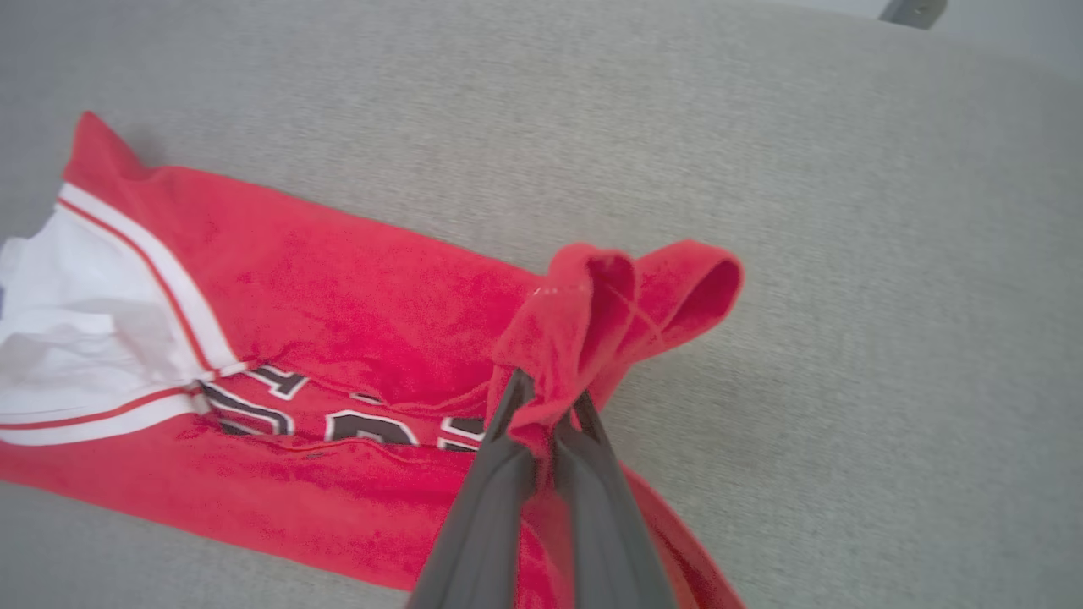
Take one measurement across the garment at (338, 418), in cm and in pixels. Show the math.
Physical size ≈ 15.5 cm
Opposite edges: (308, 563), (380, 223)
Size in the image = sqrt((380 - 308)^2 + (563 - 223)^2) = 348 px
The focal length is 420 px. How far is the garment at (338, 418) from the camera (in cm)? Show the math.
Depth = focal length * physical size / size in the image = 420 * 15.5 / 348 = 18.7 cm
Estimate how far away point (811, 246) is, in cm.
20.4
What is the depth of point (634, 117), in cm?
23.0
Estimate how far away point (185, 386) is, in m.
0.191
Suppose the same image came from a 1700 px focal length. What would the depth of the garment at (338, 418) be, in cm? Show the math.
Depth = focal length * physical size / size in the image = 1700 * 15.5 / 348 = 75.7 cm
